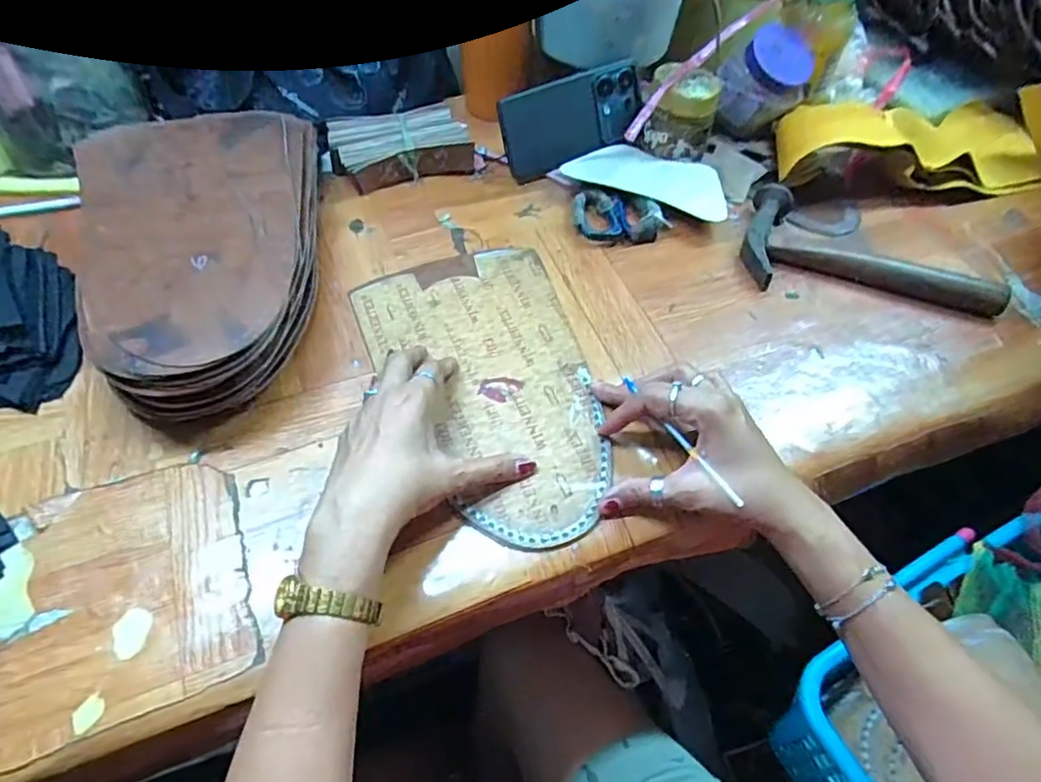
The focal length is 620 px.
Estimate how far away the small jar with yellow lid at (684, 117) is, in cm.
61.9
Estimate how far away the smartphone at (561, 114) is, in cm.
61.6
